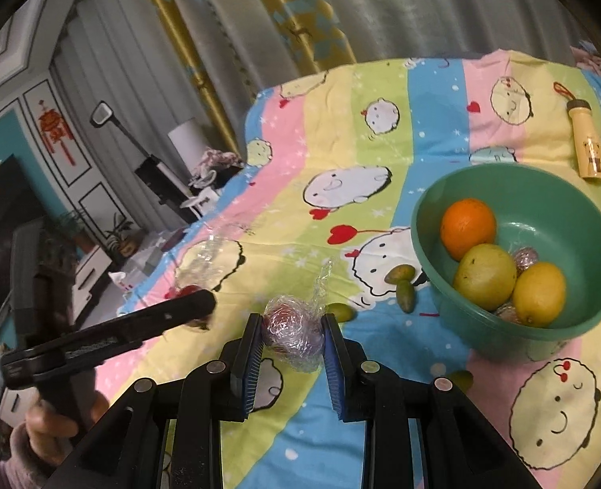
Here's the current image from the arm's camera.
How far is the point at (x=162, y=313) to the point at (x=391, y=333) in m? 0.182 m.
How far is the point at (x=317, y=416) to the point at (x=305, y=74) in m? 1.054 m.
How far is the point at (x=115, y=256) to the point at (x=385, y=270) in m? 2.341 m.
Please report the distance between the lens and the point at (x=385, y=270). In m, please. 0.254 m.
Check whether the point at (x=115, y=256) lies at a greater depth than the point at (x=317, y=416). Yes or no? Yes.
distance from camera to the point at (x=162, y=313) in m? 0.134 m.
